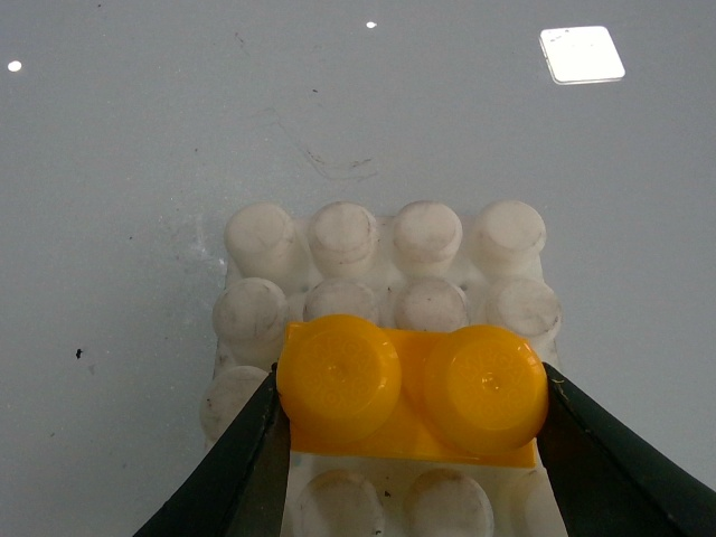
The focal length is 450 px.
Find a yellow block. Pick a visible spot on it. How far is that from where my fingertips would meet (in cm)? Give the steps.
Where the fingertips would meet: at (396, 368), depth: about 10.2 cm
Yellow block: at (366, 391), depth: about 9.1 cm
Forward = object depth - fingertip depth = 9.1 - 10.2 = -1.1 cm
Right of the fingertips: about -0.7 cm
Down from the fingertips: about 0.2 cm
Straight-line distance = sqrt(forward^2 + right^2 + down^2) = sqrt((-1.1)^2 + (-0.7)^2 + 0.2^2) = 1.3 cm
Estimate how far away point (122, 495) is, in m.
0.153
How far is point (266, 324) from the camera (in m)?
0.149
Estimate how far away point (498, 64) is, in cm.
23.5
